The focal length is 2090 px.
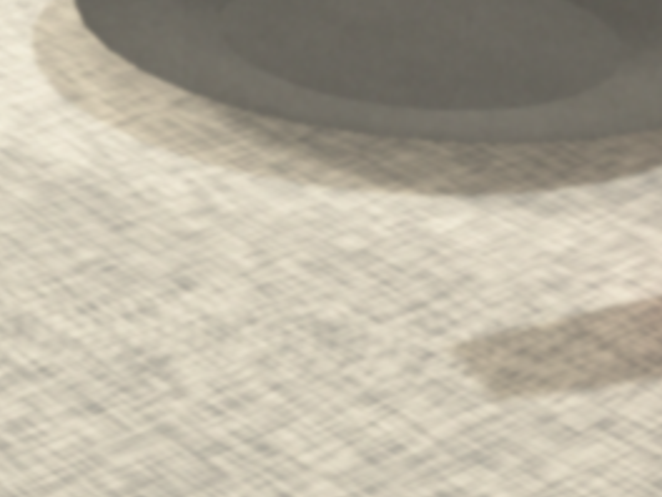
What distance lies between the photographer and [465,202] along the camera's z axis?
67.5 centimetres

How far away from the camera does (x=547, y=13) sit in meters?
0.827

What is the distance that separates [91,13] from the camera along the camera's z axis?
0.761 metres

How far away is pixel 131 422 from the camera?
53.9 centimetres
